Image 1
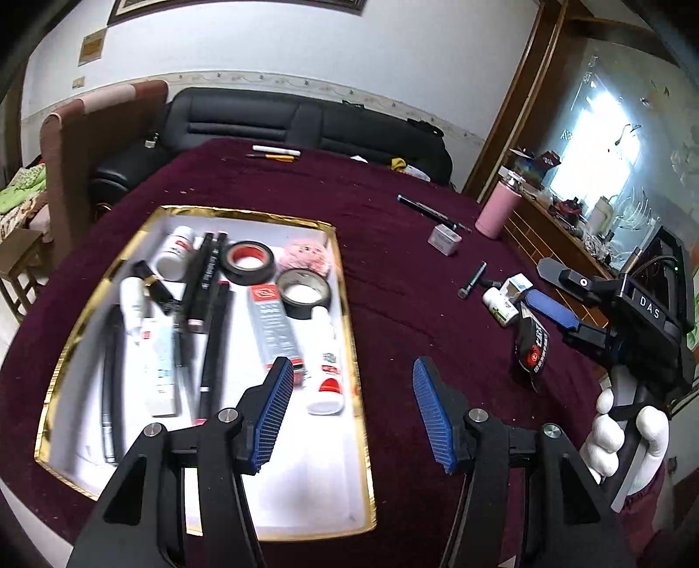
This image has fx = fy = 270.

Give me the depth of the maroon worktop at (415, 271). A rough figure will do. 38cm
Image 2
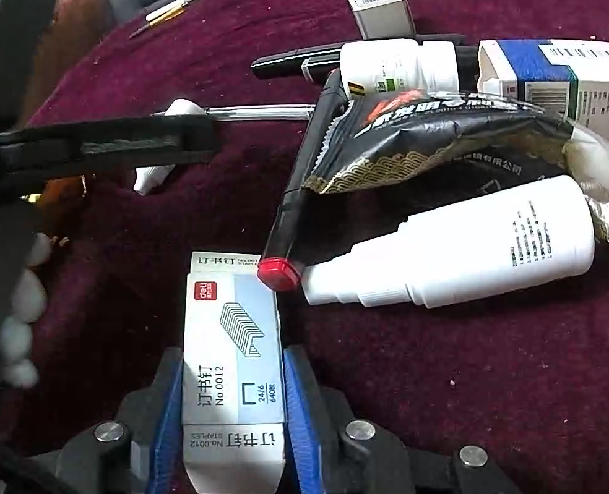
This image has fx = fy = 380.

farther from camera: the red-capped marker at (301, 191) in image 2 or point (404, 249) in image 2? the red-capped marker at (301, 191) in image 2
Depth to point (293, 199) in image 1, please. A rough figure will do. 43cm
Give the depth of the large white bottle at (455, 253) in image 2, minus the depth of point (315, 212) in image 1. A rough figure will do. -31cm
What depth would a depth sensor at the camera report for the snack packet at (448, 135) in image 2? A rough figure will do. 10cm
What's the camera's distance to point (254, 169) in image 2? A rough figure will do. 19cm
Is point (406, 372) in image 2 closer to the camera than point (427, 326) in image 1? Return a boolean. true
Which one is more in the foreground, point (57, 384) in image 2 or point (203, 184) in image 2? point (57, 384) in image 2
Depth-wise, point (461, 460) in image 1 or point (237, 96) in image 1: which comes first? point (461, 460) in image 1
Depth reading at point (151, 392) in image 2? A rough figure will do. 8cm
